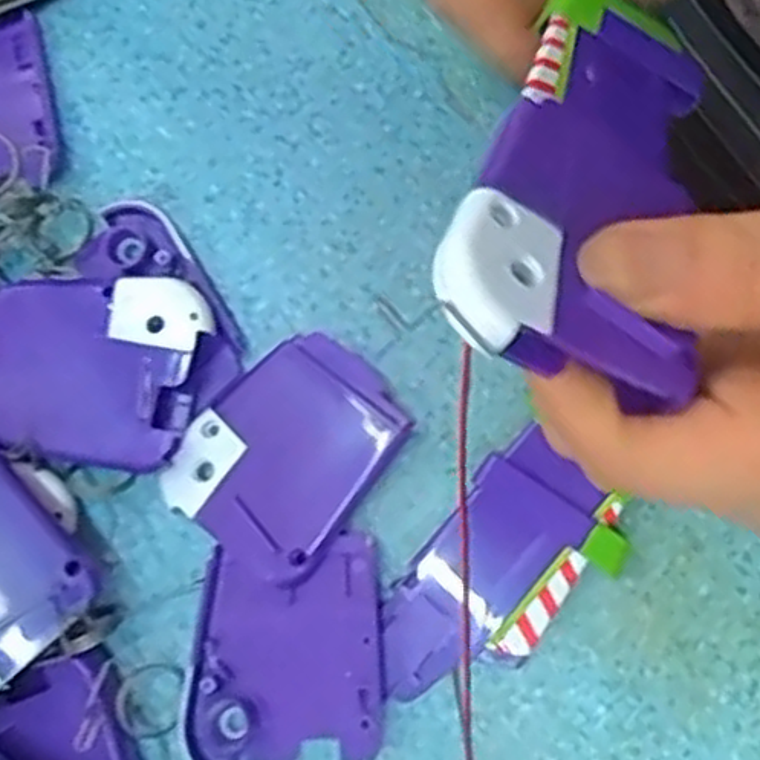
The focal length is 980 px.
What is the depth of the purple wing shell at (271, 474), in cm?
26.8
